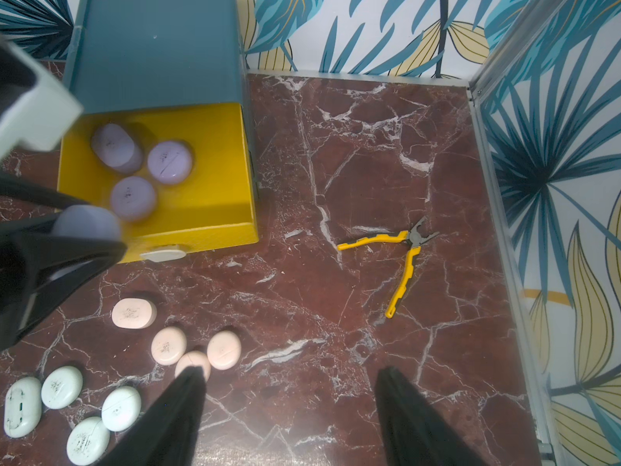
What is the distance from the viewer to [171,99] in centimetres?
25.7

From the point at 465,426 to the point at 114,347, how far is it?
1.733ft

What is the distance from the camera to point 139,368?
373 mm

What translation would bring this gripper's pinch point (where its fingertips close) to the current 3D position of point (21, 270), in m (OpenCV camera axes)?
(-0.137, -0.032, 0.023)

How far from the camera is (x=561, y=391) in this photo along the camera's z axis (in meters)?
0.448

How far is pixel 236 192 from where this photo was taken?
1.012ft

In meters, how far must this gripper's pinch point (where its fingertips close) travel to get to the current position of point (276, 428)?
0.347

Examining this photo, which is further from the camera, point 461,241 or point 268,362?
point 461,241

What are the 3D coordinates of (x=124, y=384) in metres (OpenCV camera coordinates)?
(-0.274, 0.208, 0.364)

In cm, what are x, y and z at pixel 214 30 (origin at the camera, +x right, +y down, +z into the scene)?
(-11.3, -22.1, 29.3)

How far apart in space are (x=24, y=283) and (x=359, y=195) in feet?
1.484

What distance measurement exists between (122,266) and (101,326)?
9.0 cm

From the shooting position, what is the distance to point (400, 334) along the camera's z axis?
1.401ft

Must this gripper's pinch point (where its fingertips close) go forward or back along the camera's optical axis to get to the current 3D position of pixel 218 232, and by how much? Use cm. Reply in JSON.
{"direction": "forward", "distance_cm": 14.5}

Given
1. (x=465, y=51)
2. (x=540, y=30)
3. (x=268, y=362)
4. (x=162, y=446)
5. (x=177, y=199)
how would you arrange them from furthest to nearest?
(x=465, y=51), (x=540, y=30), (x=268, y=362), (x=177, y=199), (x=162, y=446)

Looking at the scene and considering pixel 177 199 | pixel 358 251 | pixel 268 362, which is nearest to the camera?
pixel 177 199

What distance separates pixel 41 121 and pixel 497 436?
22.53 inches

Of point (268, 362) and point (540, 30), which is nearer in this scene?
point (268, 362)

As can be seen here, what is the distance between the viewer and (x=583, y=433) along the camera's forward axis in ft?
1.368

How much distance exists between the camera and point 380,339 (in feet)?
1.384

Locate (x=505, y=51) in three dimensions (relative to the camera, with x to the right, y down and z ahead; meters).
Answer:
(0.388, -0.340, 0.556)

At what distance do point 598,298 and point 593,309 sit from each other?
0.69 inches

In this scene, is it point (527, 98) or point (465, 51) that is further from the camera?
point (465, 51)

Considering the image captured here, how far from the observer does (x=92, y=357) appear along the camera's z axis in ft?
1.214

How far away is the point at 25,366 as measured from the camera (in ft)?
1.169

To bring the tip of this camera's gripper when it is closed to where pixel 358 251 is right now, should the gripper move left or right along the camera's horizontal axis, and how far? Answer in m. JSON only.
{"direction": "right", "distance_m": 0.088}

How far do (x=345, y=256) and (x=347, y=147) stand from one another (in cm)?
20.9
